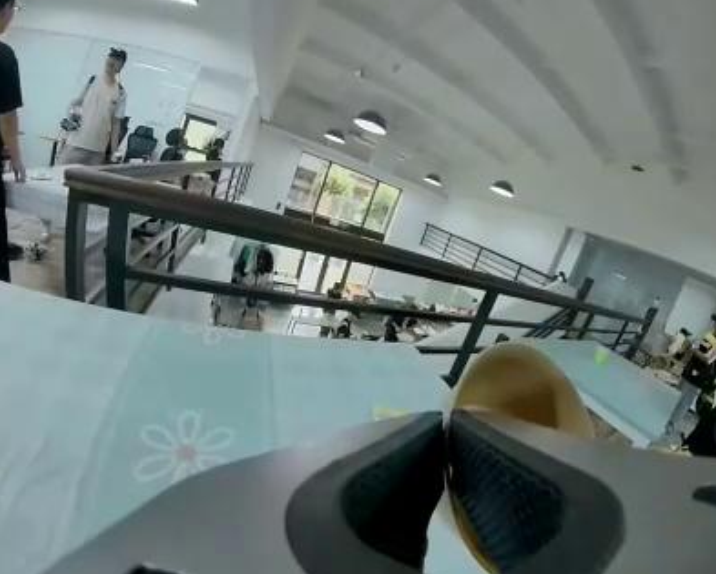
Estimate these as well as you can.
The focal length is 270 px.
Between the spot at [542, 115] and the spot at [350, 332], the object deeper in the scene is the spot at [350, 332].
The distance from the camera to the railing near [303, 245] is 0.84 metres.
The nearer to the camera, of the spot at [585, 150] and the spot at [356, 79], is the spot at [585, 150].
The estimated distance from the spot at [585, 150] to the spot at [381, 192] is 4.77 metres.
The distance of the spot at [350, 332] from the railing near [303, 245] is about 4.75 metres.
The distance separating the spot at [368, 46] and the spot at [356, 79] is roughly 1.19 metres.
